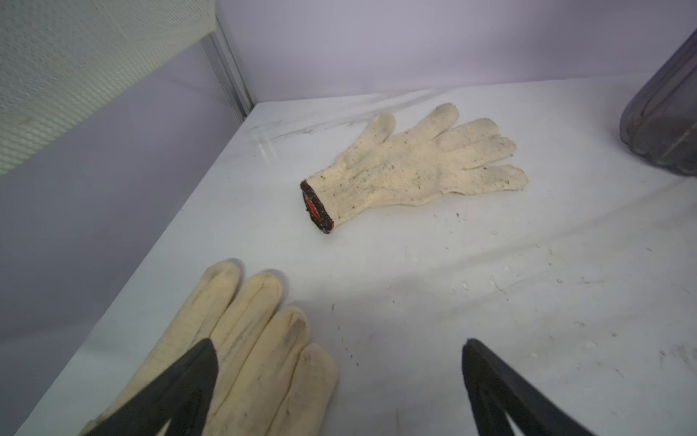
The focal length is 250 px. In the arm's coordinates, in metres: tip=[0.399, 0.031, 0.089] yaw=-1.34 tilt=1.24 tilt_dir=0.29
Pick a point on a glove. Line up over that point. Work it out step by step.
Glove: pixel (249, 325)
Going straight down, the gripper lands at: (363, 393)
Error right in the image ~ -0.078 m
Error up in the image ~ 0.040 m
Image right, in the arm's axes = (cos(yaw), sin(yaw)) = (cos(-1.34), sin(-1.34)) = (0.229, -0.973)
Image up, in the arm's axes = (-sin(yaw), cos(yaw)) = (0.973, 0.229)
Move = error right * image right + error up * image up = -0.078 * (0.229, -0.973) + 0.040 * (0.973, 0.229) = (0.021, 0.085) m
Target = tip + move = (0.399, 0.031) + (0.021, 0.085) = (0.420, 0.116) m
Length of the move = sqrt(0.021**2 + 0.085**2) = 0.088 m
Already lined up (within 0.02 m)? 0.088 >= 0.02, so no
